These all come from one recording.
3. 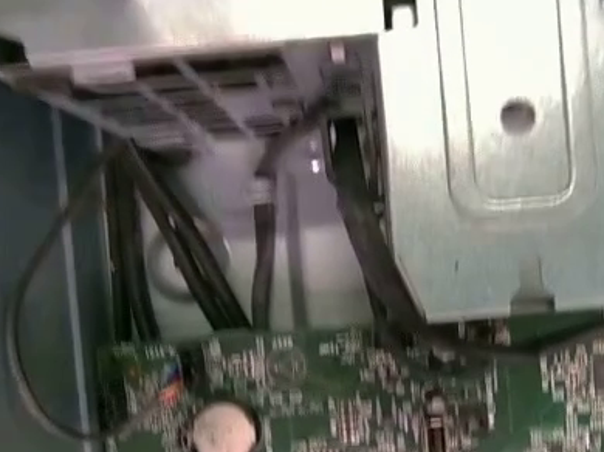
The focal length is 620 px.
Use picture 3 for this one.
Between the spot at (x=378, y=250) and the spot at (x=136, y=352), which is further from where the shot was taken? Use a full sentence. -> Between the spot at (x=136, y=352) and the spot at (x=378, y=250), the more distant from the lens is the spot at (x=136, y=352).
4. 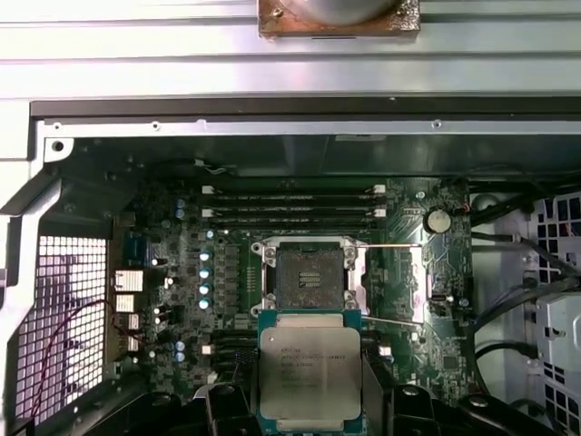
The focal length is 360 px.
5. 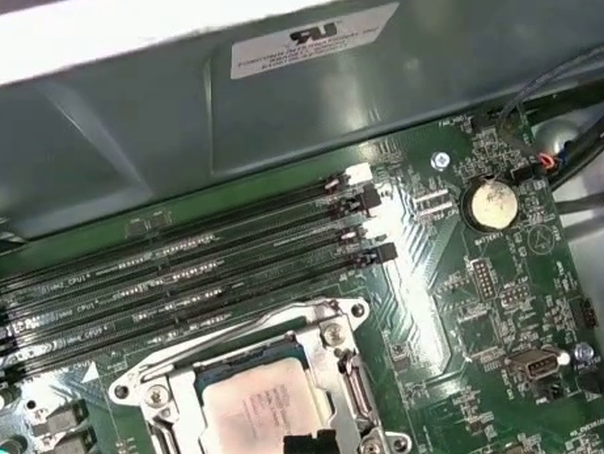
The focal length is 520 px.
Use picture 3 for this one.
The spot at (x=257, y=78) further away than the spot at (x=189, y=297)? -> no
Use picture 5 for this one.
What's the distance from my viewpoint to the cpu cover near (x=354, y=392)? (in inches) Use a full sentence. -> Relative to the camera, the cpu cover near (x=354, y=392) sits at a depth of 7.7 in.
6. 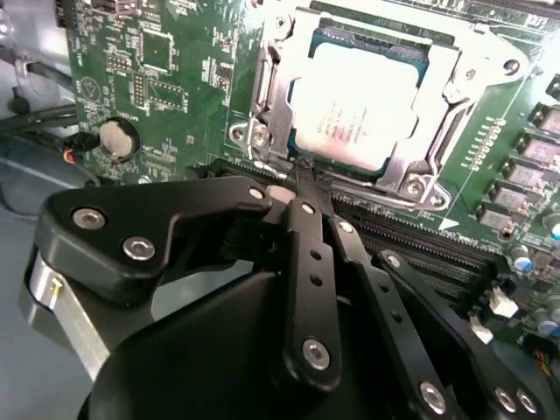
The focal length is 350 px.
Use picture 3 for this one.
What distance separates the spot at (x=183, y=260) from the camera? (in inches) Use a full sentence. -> The spot at (x=183, y=260) is at a depth of 8.1 in.
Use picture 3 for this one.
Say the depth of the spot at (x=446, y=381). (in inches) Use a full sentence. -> The image puts the spot at (x=446, y=381) at a depth of 7.4 in.
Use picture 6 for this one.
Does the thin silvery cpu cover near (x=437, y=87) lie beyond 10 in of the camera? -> no
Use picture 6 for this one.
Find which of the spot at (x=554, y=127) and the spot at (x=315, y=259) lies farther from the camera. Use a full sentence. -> Of the two, the spot at (x=554, y=127) and the spot at (x=315, y=259), the farther is the spot at (x=554, y=127).
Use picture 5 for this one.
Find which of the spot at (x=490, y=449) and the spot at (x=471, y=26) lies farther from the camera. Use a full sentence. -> Comparing the spot at (x=490, y=449) with the spot at (x=471, y=26), the object at greater depth is the spot at (x=490, y=449).
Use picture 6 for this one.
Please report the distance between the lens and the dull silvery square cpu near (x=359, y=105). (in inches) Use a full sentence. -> The dull silvery square cpu near (x=359, y=105) is at a depth of 5.2 in.
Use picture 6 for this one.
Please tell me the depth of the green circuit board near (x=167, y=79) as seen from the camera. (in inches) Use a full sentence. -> The image puts the green circuit board near (x=167, y=79) at a depth of 6.4 in.
